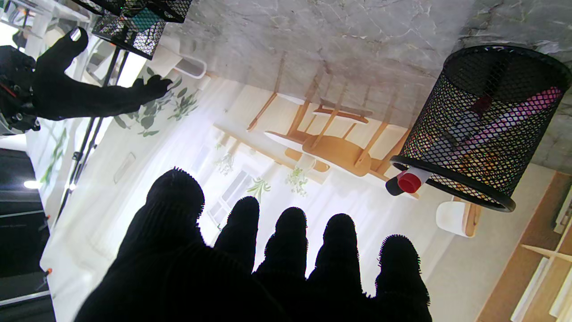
In this image, the depth of the spot at x=424, y=210 is roughly 38.0 cm.
Depth-wise, of the spot at x=525, y=200 and the spot at x=91, y=136, the nearer is the spot at x=525, y=200.
Between the spot at x=559, y=281 and the spot at x=507, y=34, the one more in the foreground is the spot at x=507, y=34.
Along the camera's viewing axis, the spot at x=480, y=22 is 15.2 cm out.
